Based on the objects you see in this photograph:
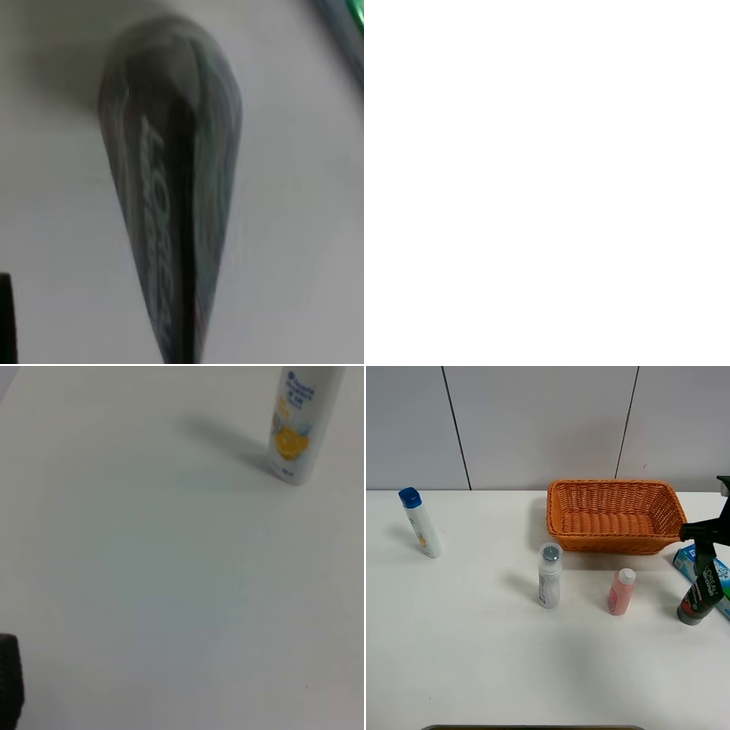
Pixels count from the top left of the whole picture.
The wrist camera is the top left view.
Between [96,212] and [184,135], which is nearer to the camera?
[184,135]

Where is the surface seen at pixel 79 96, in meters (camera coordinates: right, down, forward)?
(-0.038, -0.032, 0.244)

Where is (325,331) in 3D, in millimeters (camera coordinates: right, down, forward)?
(65, 68, 302)

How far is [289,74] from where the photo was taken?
245mm

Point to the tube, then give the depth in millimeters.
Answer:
(176, 208), 130 millimeters

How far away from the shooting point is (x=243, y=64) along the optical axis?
0.793ft

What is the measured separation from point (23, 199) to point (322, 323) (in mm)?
144

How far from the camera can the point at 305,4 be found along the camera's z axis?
23.3 cm

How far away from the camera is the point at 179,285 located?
0.452 feet

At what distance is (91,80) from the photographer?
0.241 m

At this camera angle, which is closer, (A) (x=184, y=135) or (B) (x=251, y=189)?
(A) (x=184, y=135)

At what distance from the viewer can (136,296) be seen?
0.286 meters

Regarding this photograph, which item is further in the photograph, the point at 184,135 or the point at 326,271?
the point at 326,271

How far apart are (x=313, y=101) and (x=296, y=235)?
60 mm

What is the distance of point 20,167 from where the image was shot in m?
0.255

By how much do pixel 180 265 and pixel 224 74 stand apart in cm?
12.2

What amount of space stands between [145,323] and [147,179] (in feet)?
0.548

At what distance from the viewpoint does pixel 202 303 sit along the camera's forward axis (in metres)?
0.149
